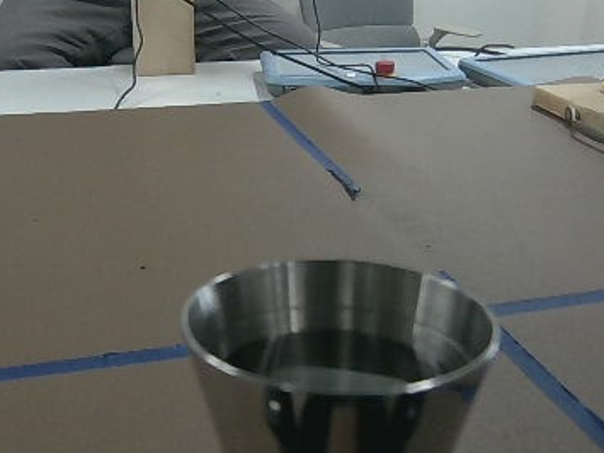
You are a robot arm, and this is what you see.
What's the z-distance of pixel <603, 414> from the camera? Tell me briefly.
Pixel <603, 414> appears at a camera distance of 30.4 centimeters.
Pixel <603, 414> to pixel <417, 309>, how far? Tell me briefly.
Pixel <603, 414> and pixel <417, 309> sit about 15.5 centimeters from each other.
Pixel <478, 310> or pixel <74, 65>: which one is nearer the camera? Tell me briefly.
Of pixel <478, 310> and pixel <74, 65>, the shallower in depth is pixel <478, 310>.
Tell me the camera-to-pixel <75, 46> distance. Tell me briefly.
Pixel <75, 46> is at a depth of 144.1 centimeters.
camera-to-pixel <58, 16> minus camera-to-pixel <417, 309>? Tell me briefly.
Behind pixel <417, 309>, at a greater camera distance, sits pixel <58, 16>, by 124.8 centimeters.
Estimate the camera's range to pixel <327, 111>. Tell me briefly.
The camera sees pixel <327, 111> at a depth of 69.0 centimeters.
